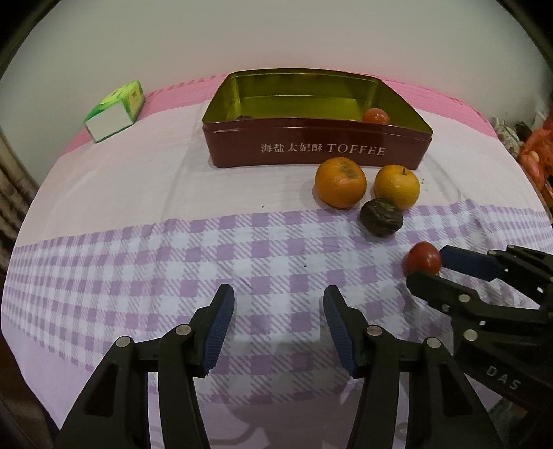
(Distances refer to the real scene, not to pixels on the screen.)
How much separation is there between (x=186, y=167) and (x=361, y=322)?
0.697 ft

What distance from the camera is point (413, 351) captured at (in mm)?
63

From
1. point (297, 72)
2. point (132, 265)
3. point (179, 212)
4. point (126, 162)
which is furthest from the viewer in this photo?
point (297, 72)

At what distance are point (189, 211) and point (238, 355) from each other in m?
0.124

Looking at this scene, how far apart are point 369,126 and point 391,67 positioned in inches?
16.70

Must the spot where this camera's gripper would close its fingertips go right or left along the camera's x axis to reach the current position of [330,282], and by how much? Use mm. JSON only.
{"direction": "right", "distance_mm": 37}

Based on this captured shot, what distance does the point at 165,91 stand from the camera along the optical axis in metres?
0.359

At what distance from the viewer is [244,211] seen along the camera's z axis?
173 mm

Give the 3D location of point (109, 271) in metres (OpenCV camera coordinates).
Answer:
(-0.151, 0.034, 0.145)

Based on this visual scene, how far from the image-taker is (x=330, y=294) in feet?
0.366

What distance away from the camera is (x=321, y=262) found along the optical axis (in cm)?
14.8

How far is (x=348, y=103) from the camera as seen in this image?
283 mm

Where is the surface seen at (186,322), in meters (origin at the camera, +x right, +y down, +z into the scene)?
(-0.062, 0.061, 0.127)

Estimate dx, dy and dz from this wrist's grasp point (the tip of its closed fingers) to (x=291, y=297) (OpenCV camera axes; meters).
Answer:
(0.009, 0.008, 0.006)

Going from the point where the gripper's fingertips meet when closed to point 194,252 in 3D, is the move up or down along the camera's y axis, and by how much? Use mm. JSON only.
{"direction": "up", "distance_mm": 20}

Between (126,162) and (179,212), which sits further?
(126,162)

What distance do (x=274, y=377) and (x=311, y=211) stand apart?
0.414ft

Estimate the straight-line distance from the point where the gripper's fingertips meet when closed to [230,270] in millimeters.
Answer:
38

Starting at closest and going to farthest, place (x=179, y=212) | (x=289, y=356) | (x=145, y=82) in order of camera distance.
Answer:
1. (x=289, y=356)
2. (x=179, y=212)
3. (x=145, y=82)

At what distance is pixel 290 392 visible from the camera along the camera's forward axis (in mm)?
104

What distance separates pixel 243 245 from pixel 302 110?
22.2 cm

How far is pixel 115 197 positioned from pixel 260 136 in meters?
0.176

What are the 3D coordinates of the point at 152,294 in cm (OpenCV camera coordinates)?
(-9.4, 4.6, 13.6)

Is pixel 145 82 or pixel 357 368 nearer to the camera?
pixel 357 368

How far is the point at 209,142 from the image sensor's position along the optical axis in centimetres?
17.8

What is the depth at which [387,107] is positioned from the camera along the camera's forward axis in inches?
9.69

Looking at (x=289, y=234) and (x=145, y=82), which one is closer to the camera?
(x=289, y=234)
